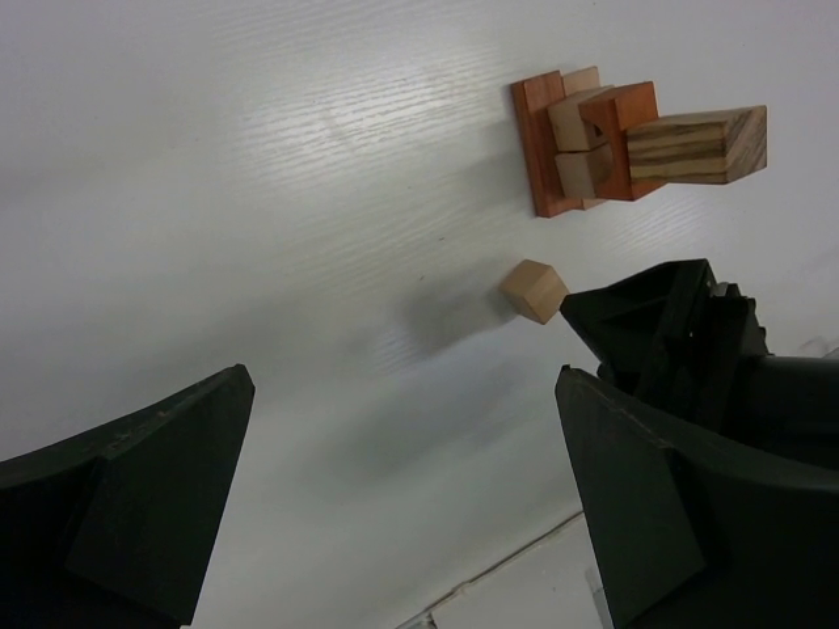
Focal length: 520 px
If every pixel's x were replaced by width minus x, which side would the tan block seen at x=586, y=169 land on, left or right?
Left
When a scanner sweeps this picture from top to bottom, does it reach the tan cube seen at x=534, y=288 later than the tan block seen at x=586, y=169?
Yes
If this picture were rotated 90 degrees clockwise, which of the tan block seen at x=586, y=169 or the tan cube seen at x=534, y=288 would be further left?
The tan cube
